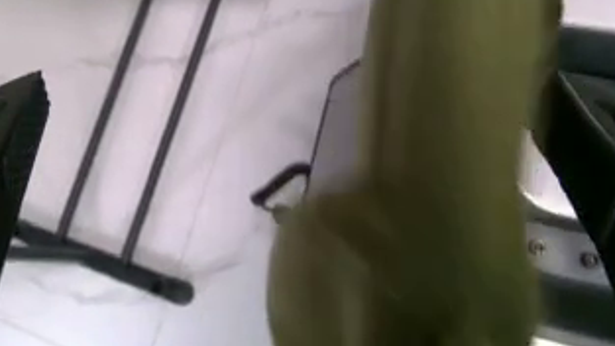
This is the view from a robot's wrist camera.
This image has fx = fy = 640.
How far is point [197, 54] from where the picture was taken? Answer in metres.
Point [197, 54] sits about 1.205 m away.
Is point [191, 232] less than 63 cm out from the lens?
no
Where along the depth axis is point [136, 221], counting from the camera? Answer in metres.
About 1.168 m from the camera.
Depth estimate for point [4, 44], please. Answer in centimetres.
Roughly 128.5 cm from the viewpoint.
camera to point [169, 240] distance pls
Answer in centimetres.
Maybe 115.2 cm.
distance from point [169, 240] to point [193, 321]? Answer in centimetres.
Straight line: 14.6 cm.
